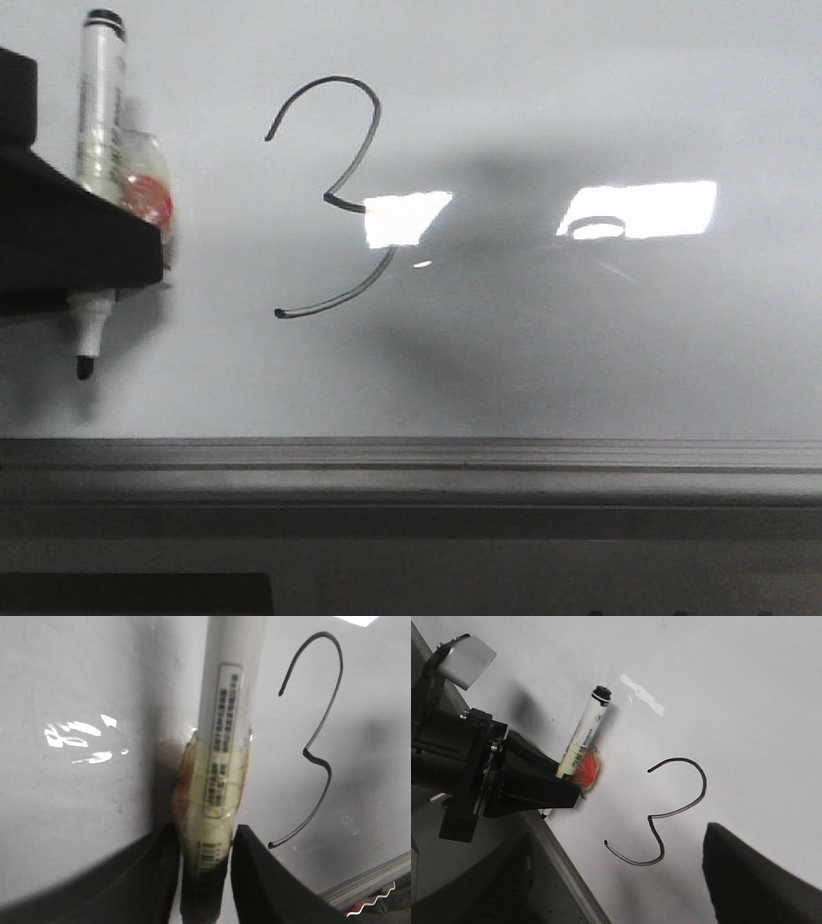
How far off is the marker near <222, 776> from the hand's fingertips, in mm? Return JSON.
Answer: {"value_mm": 45}
